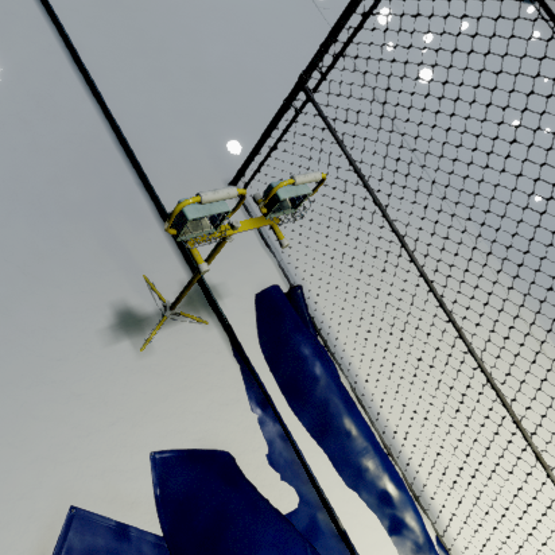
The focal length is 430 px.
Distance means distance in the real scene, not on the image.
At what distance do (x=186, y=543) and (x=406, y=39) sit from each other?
11248 millimetres

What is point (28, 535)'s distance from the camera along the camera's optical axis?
8.46ft

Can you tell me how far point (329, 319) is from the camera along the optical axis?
4.91m

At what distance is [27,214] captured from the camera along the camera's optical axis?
3.76 metres

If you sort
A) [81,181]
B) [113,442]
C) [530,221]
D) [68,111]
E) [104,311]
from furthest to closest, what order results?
[530,221], [68,111], [81,181], [104,311], [113,442]

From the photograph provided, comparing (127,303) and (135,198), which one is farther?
(135,198)

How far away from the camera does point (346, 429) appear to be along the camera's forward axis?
4.06 metres

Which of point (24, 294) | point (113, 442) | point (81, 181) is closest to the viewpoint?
point (113, 442)

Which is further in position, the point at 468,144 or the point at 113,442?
the point at 468,144

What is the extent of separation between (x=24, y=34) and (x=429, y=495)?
6.51m

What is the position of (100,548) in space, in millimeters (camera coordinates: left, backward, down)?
(1268, -2741, 1946)

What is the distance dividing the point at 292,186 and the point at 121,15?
4.08 metres

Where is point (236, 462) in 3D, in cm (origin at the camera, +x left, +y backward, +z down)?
(36, -353, 161)

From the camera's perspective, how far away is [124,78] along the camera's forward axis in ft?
16.5

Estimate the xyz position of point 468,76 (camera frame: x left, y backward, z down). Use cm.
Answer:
(-459, -1193, -480)

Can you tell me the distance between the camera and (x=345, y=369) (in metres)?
4.66

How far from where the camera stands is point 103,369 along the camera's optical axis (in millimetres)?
3426

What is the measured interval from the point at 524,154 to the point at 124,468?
1179 cm

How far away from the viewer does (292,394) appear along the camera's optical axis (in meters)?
4.08

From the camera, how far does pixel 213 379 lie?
393 cm

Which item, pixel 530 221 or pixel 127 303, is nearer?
pixel 127 303

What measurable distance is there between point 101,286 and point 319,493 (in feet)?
9.12

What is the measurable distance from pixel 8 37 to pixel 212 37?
8.69 ft
